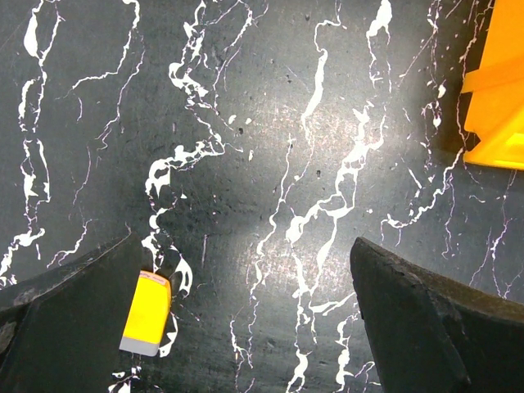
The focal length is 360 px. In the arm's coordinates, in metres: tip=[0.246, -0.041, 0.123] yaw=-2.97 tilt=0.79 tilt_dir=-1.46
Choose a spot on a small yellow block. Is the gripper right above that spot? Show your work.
Small yellow block: at (150, 306)
Going straight down, the gripper lands at: (236, 211)
Error right in the image ≈ -0.060 m
Error up in the image ≈ -0.064 m
Image right, in the arm's axes = (cos(yaw), sin(yaw)) = (cos(-2.97), sin(-2.97)) = (-0.985, -0.171)
Image up, in the arm's axes = (-sin(yaw), cos(yaw)) = (0.171, -0.985)
Move = error right · image right + error up · image up = -0.060 · (-0.985, -0.171) + (-0.064) · (0.171, -0.985) = (0.048, 0.073) m
New position = tip + move = (0.246, -0.041) + (0.048, 0.073) = (0.294, 0.032) m
Distance to move = √(0.048² + 0.073²) = 0.087 m
Lined up (within 0.02 m)? 0.087 ≥ 0.02, so no
